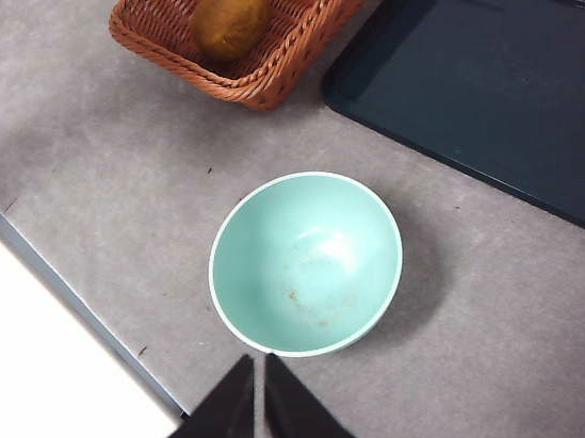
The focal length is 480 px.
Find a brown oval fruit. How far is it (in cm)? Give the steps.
Location: (230, 23)
Opposite edges: (192, 30), (264, 30)
Size in the image = 264 - 192 = 72 px
Real size ≈ 6.2 cm
Distance = focal length × real size / size in the image = 480 × 6.2 / 72 = 41.3 cm
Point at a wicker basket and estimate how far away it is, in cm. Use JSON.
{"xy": [270, 64], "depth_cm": 34.9}
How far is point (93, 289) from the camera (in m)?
0.40
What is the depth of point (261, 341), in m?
0.29
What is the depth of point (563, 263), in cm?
29.4
